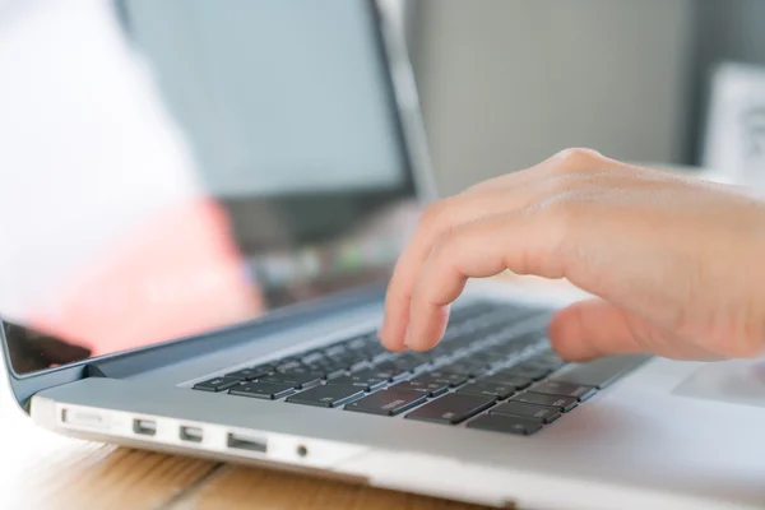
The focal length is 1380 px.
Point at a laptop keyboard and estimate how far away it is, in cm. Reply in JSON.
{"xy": [439, 379], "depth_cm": 43.1}
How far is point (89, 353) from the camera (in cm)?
42.4
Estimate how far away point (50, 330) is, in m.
0.42
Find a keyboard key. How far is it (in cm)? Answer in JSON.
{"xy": [602, 370], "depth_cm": 45.5}
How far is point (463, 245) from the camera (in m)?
0.40
